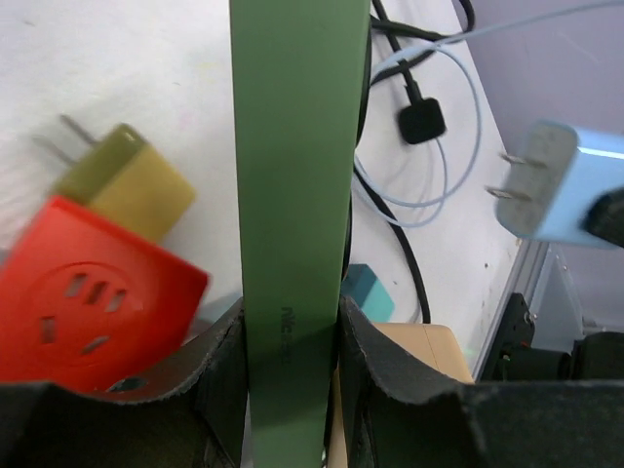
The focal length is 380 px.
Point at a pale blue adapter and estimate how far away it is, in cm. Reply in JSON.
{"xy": [568, 165], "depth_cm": 12.3}
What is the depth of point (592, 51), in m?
0.443
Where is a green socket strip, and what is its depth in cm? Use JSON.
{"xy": [297, 49], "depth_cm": 7.9}
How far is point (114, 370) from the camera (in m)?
0.119
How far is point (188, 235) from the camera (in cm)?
20.1
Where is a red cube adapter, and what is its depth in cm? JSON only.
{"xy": [98, 302], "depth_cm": 11.7}
